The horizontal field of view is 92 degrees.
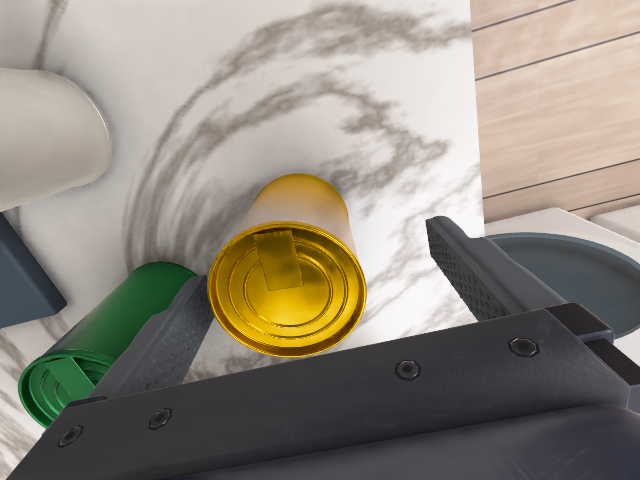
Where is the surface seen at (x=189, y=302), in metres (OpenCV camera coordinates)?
(-0.058, 0.028, 0.137)

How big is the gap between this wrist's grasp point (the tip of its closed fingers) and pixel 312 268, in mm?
37

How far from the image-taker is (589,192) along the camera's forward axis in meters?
1.093

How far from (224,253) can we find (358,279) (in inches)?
2.02

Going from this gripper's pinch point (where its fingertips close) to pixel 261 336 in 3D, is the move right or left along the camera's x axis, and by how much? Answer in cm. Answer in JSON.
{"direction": "left", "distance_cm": 2.3}

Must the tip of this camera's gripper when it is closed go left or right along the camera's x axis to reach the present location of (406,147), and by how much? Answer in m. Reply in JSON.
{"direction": "right", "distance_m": 0.052}

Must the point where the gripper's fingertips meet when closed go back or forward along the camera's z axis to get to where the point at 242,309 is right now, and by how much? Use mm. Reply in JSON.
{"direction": "back", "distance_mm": 29}

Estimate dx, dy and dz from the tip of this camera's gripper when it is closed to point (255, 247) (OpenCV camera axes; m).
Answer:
(-0.022, -0.010, -0.041)

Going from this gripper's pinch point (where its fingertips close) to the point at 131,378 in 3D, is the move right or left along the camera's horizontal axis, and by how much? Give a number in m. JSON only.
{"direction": "left", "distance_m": 0.058}

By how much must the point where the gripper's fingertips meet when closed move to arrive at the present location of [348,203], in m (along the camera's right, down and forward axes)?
(0.020, -0.035, 0.037)

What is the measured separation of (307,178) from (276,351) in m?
0.094

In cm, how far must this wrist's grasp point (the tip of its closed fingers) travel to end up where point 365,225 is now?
5.7

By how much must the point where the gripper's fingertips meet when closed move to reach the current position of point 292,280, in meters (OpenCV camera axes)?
(-0.009, 0.003, -0.037)

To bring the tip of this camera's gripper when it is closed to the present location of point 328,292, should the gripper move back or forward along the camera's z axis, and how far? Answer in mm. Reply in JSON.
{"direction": "back", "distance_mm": 32}

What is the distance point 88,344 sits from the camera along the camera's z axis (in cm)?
13.8

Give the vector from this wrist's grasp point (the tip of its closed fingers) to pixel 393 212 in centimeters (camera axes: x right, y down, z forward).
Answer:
(4.8, -3.0, 3.9)

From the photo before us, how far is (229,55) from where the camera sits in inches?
6.30

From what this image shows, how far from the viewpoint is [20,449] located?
0.289 m

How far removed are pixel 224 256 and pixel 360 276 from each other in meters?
0.052

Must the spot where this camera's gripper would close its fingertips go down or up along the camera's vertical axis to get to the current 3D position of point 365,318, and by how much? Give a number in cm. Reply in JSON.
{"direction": "down", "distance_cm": 4.6}
